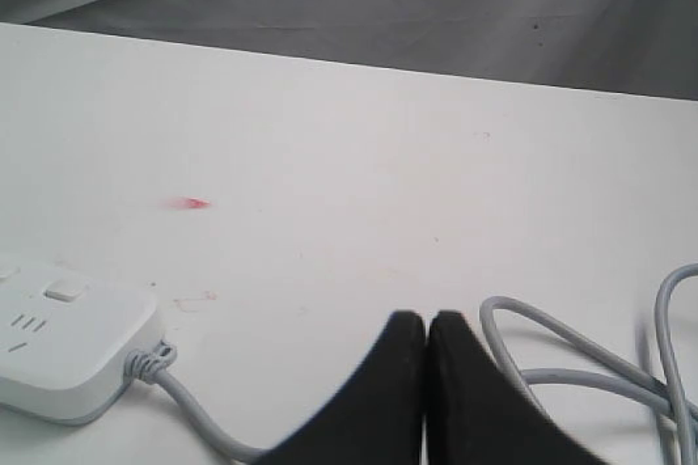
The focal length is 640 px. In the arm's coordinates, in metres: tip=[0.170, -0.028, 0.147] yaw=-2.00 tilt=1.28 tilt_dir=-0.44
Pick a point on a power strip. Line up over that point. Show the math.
Power strip: pixel (71, 328)
Where the gripper would land: below the picture
Gap right in the picture ≈ -0.157 m
Gap up in the picture ≈ 0.139 m
Picture right, in the arm's axes = (cos(yaw), sin(yaw)) = (cos(-2.00), sin(-2.00)) = (-0.416, -0.909)
Picture up, in the arm's axes = (-sin(yaw), cos(yaw)) = (0.909, -0.416)
Move = gap right * picture right + gap up * picture up = -0.157 * (-0.416, -0.909) + 0.139 * (0.909, -0.416) = (0.192, 0.085) m
Target = tip + move = (0.170, -0.028) + (0.192, 0.085) = (0.362, 0.057) m
Length of the move = sqrt(0.192^2 + 0.085^2) = 0.210 m
Lined up before the move (within 0.02 m)? 0.210 >= 0.02, so no
